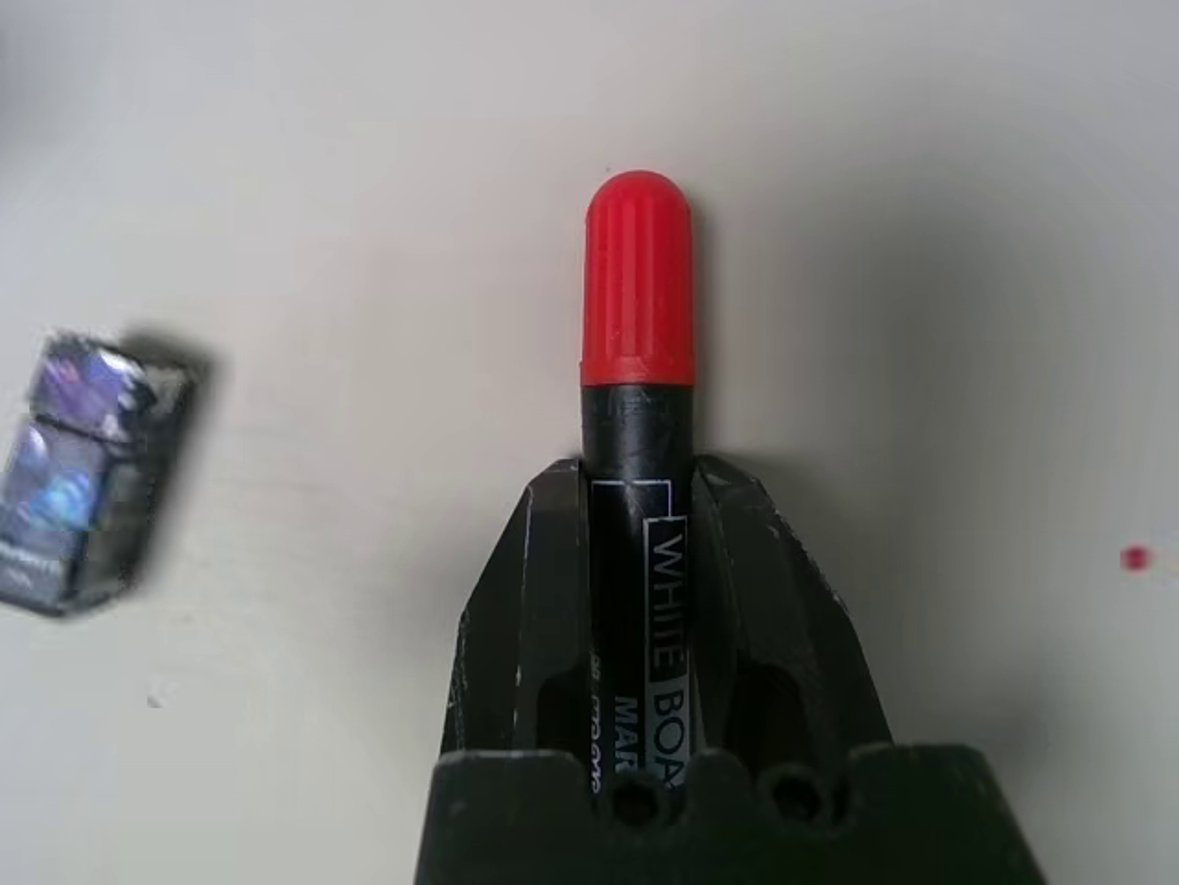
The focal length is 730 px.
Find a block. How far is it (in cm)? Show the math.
Pixel: (85, 476)
Edges: (41, 615), (125, 353)
Size in pixels = √((125 - 41)² + (615 - 353)²) = 275 px
Real size ≈ 4.3 cm
Distance from the camera = focal length × real size / size in pixels = 730 × 4.3 / 275 = 11.4 cm
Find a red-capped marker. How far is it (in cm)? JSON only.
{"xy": [638, 277], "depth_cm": 11.3}
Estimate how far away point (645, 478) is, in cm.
11.1
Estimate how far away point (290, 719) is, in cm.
12.3
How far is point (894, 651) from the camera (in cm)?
12.6
